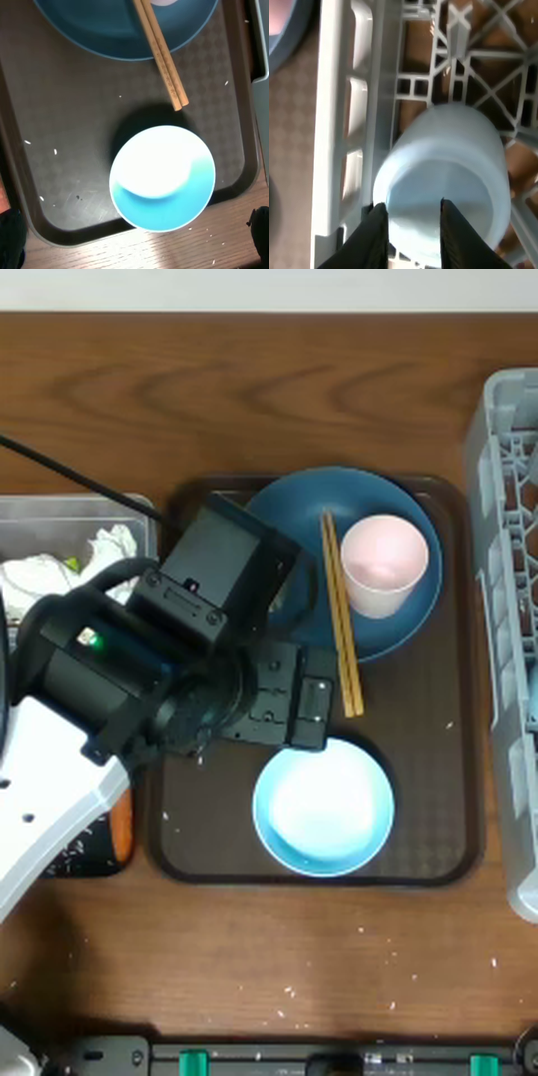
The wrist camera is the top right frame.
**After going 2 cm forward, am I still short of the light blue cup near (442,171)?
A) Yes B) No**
B) No

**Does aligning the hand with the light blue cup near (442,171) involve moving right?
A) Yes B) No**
A) Yes

